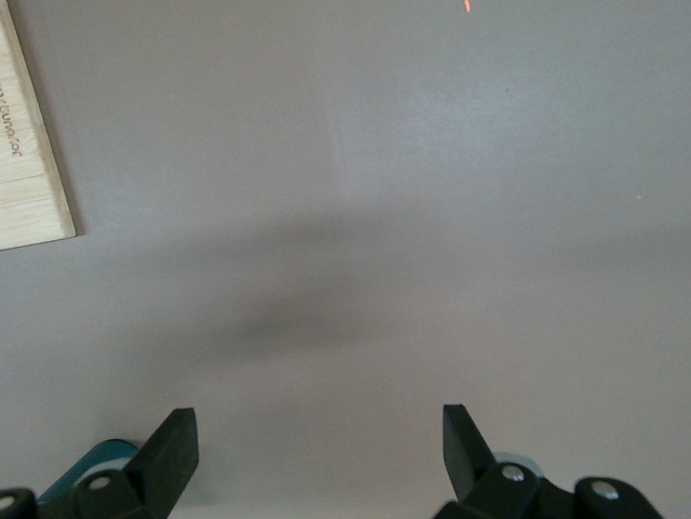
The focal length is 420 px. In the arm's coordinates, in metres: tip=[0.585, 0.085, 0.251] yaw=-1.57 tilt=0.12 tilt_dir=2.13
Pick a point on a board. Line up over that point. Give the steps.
Board: pixel (35, 211)
Going straight down, the gripper lands at: (361, 275)
Gap right in the picture ≈ -0.325 m
Gap up in the picture ≈ 0.066 m
Picture right, in the arm's axes = (cos(yaw), sin(yaw)) = (cos(-1.57), sin(-1.57)) = (0.001, -1.000)
Picture up, in the arm's axes = (-sin(yaw), cos(yaw)) = (1.000, 0.001)
Move = gap right × picture right + gap up × picture up = -0.325 × (0.001, -1.000) + 0.066 × (1.000, 0.001) = (0.066, 0.325) m
Goal = tip + move = (0.585, 0.085) + (0.066, 0.325) = (0.651, 0.410) m
Distance to move = √(0.066² + 0.325²) = 0.332 m
Lined up before moving (within 0.02 m)? 0.332 ≥ 0.02, so no
